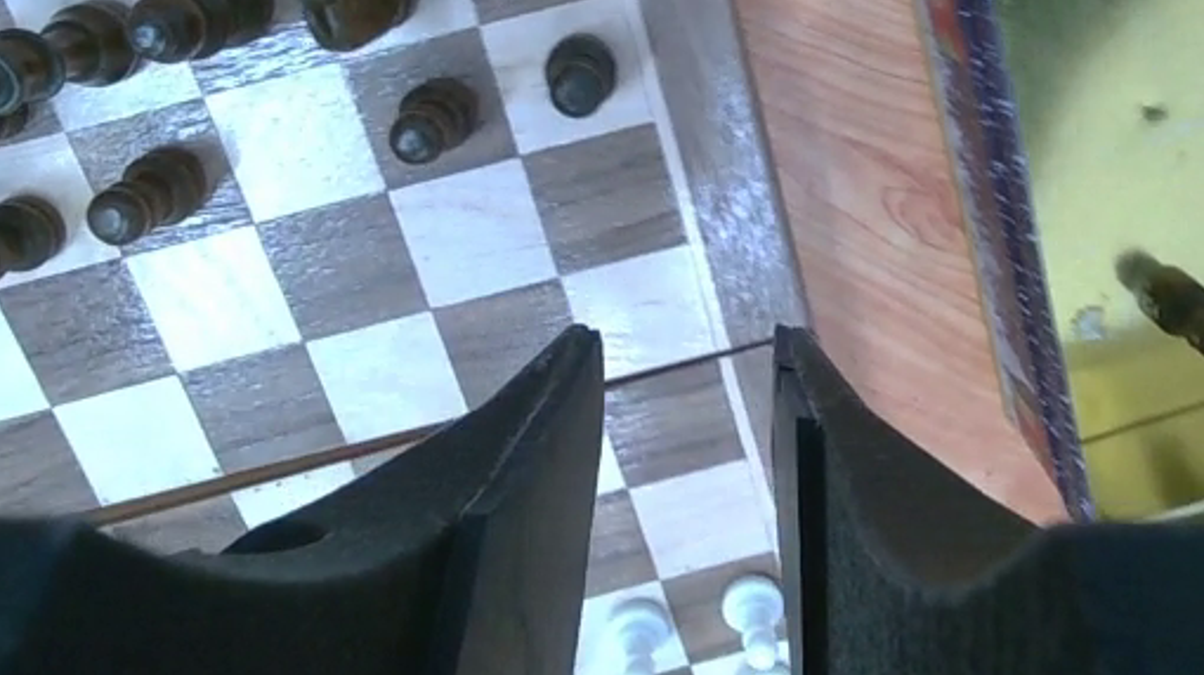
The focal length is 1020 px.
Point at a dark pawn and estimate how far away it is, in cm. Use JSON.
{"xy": [156, 197], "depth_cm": 20.6}
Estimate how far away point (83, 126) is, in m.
0.216
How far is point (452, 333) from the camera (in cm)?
23.7
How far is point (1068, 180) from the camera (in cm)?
26.2
